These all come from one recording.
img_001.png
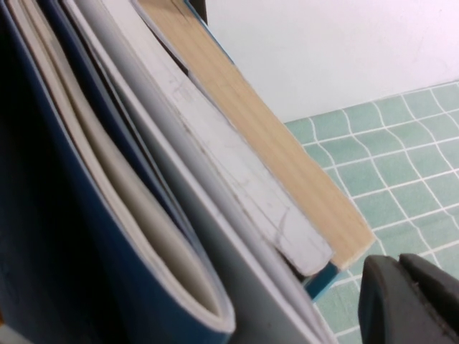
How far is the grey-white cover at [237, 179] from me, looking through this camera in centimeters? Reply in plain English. The z-distance from the camera to the grey-white cover at [237, 179] is 14.8 cm.
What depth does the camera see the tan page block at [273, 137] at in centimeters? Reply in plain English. Seen from the camera, the tan page block at [273, 137] lies at a depth of 18.1 cm.
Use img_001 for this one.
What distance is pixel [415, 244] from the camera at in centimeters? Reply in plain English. The range from the camera to pixel [415, 244] is 49.3 cm.
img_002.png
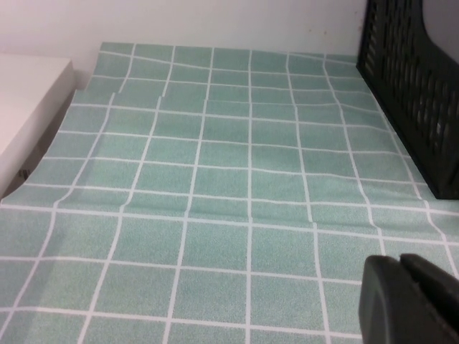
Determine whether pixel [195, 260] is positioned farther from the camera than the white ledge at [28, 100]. No
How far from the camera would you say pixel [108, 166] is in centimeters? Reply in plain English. Seen from the camera, pixel [108, 166] lies at a depth of 38.8 cm.
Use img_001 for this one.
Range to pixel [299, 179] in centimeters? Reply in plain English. Looking through the camera, pixel [299, 179] is about 16.9 cm away.
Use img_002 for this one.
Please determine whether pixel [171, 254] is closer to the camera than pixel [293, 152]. Yes
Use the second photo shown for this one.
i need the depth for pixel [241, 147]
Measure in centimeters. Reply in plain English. Pixel [241, 147] lies at roughly 42.3 cm from the camera.
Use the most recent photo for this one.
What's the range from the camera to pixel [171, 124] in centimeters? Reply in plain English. Pixel [171, 124] appears at a camera distance of 44.8 cm.
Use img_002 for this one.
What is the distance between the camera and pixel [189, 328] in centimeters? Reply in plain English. The z-distance from the camera to pixel [189, 328] is 26.6 cm.
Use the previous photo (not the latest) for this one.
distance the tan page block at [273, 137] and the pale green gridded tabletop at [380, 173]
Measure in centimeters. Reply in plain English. In the real scene, the tan page block at [273, 137] and the pale green gridded tabletop at [380, 173] are separated by 40.2 cm, point to point.
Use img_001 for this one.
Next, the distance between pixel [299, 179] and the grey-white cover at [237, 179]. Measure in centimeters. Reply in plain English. Pixel [299, 179] and the grey-white cover at [237, 179] sit about 3.2 cm from each other.
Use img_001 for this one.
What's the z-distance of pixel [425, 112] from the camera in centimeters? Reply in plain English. Pixel [425, 112] appears at a camera distance of 63.1 cm.
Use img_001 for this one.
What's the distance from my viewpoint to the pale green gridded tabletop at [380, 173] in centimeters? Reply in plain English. Measured from the camera, the pale green gridded tabletop at [380, 173] is 54.6 cm away.
